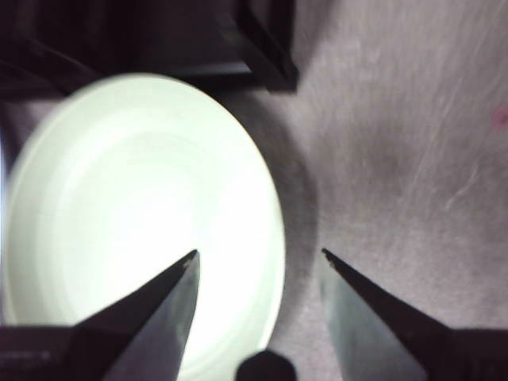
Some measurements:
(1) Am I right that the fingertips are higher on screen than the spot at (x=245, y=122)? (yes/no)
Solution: No
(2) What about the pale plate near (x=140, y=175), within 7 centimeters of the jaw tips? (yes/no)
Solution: No
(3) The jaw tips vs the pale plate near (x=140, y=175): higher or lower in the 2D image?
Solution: Lower
